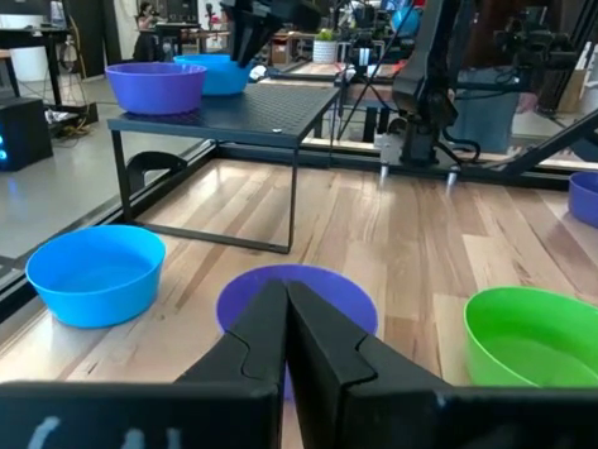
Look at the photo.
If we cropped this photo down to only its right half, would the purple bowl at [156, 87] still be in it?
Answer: No.
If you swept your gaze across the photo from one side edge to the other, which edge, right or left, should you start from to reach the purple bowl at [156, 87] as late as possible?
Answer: Right.
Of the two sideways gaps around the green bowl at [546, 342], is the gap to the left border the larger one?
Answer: Yes.
